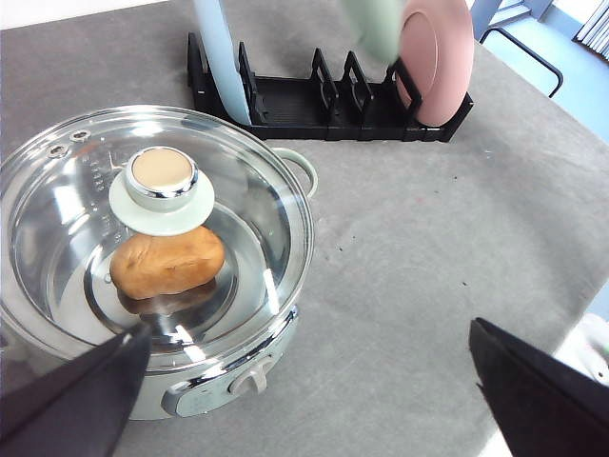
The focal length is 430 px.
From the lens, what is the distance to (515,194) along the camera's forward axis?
27.01 inches

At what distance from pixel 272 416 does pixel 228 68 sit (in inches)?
14.41

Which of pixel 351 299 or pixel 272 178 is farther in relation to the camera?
pixel 351 299

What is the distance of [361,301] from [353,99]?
1.097ft

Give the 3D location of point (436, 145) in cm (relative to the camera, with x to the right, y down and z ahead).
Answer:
(19.6, -13.5, 70.8)

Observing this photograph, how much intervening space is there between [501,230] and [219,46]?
0.454 meters

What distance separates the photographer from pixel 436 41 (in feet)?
1.890

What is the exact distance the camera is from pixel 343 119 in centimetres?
66.1

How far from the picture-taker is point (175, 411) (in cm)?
31.8

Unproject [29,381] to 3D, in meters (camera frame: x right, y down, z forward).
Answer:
(-0.249, 0.133, 0.374)

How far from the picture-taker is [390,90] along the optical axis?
0.722 metres

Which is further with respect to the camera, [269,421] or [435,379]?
[435,379]

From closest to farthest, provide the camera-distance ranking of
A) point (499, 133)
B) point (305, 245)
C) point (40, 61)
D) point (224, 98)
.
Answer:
point (305, 245) → point (224, 98) → point (40, 61) → point (499, 133)

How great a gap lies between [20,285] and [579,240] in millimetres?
703

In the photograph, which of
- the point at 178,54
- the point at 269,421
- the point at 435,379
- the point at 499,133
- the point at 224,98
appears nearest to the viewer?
the point at 269,421

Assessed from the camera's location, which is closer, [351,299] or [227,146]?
[227,146]

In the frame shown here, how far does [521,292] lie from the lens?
572 millimetres

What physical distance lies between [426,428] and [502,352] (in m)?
0.388

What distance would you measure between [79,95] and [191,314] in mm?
361

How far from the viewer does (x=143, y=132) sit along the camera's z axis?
0.393 metres

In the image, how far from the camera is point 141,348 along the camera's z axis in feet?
0.331

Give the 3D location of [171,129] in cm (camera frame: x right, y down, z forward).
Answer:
(-13.5, -9.2, 40.4)

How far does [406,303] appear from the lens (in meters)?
0.517
